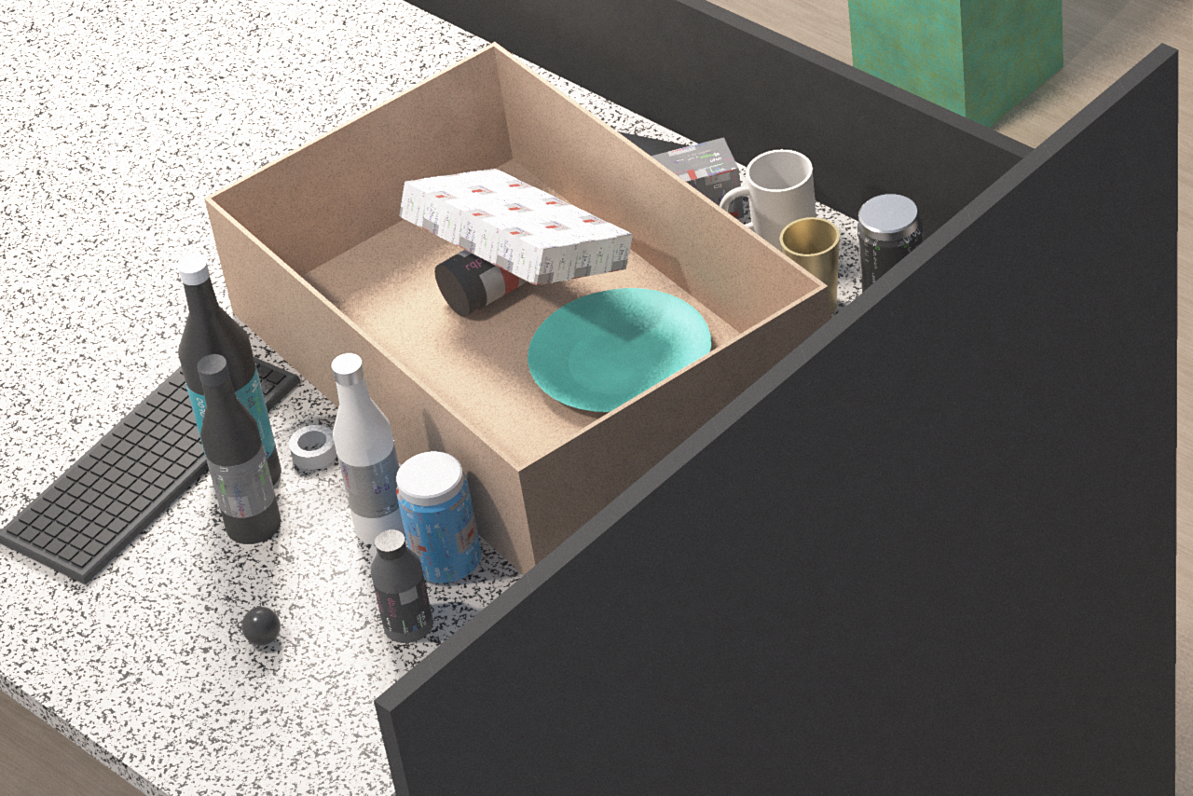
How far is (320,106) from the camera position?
159.65 inches

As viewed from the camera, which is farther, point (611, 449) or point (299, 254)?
point (299, 254)

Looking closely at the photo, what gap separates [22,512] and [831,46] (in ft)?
7.467

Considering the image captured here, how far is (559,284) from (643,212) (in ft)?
0.431

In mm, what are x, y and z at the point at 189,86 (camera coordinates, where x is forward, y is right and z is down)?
(4117, -506, -388)

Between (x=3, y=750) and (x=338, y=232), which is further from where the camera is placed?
(x=3, y=750)

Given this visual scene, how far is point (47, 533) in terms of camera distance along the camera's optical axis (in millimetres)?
3530

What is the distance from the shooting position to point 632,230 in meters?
3.755

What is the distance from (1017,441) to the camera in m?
3.342

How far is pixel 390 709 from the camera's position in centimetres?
273.0

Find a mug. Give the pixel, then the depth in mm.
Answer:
(776,193), 3689 mm

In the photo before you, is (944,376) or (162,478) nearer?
(944,376)

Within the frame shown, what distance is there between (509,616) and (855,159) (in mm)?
1187

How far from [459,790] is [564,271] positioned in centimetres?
87.0

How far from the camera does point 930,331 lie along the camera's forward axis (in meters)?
3.124

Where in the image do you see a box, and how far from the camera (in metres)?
(515,226), 3.593 metres

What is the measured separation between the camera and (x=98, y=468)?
359.3cm

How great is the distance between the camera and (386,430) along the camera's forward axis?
339.8 cm

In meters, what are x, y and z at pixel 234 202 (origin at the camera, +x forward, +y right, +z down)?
(3.696, -0.404, -0.218)
